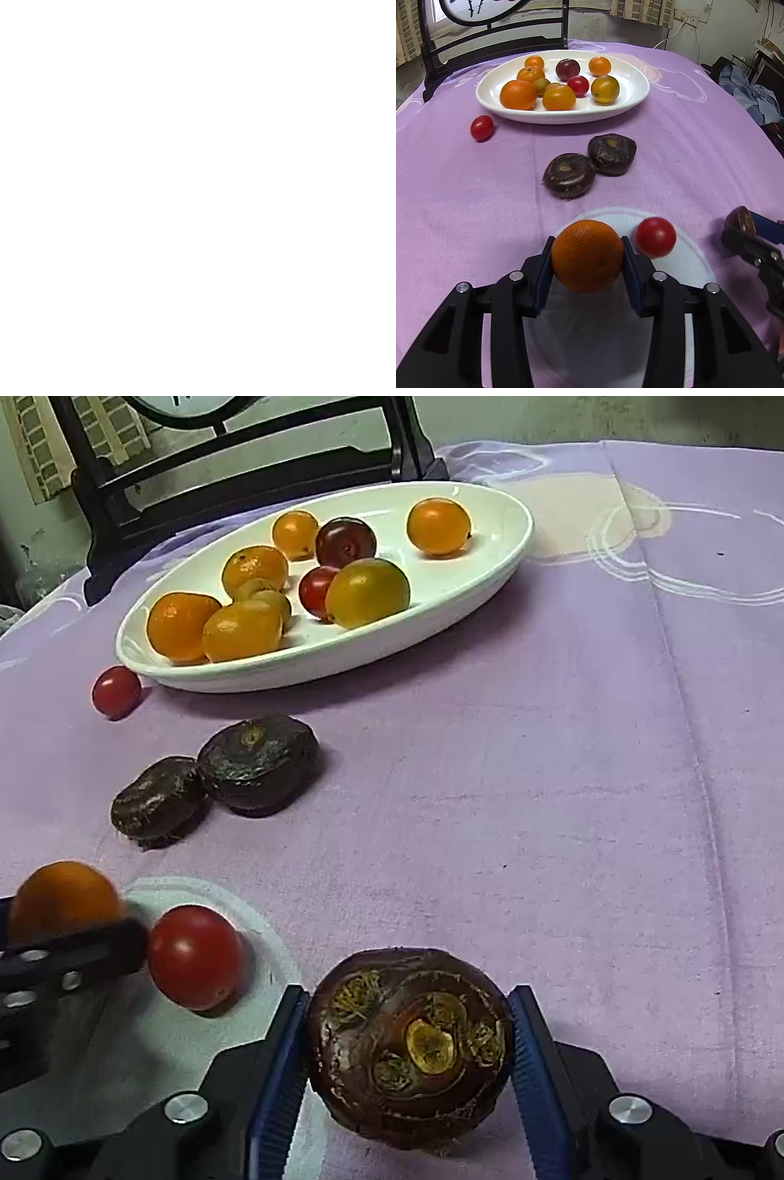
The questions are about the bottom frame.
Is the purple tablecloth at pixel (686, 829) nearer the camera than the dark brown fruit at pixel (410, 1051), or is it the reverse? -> the dark brown fruit
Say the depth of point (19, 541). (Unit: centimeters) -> 130.9 centimeters
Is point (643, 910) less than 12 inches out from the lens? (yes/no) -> yes
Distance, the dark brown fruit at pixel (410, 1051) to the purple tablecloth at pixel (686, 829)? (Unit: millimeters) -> 118 millimeters
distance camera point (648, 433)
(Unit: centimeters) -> 82.7 centimeters
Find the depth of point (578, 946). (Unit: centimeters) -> 14.7 centimeters
